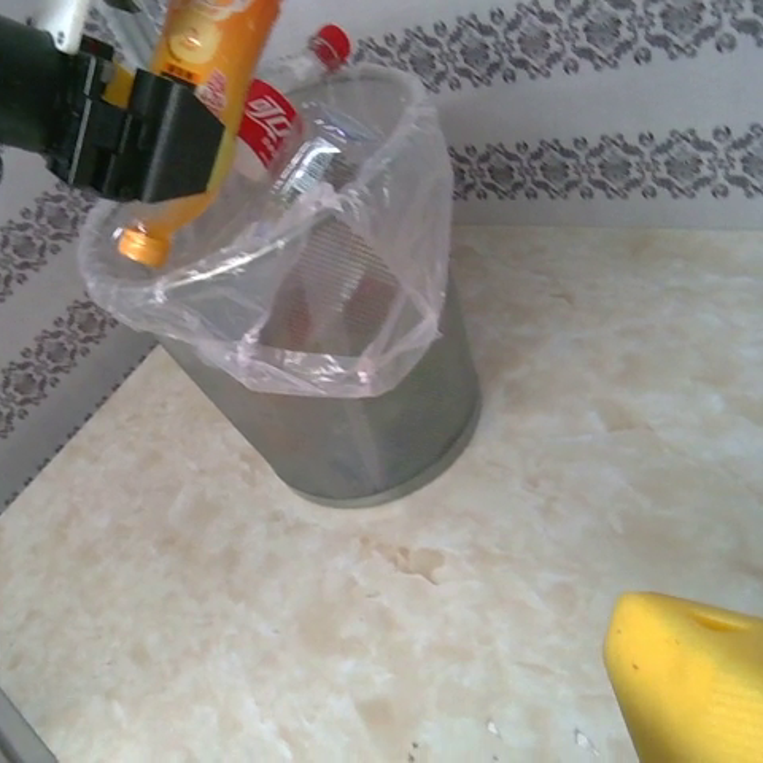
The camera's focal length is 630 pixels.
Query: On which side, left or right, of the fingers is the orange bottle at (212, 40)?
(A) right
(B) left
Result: B
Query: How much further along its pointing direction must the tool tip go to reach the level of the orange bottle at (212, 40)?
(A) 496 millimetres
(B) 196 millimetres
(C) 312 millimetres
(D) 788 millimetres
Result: C
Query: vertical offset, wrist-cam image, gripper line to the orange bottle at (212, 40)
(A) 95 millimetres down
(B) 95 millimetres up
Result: B
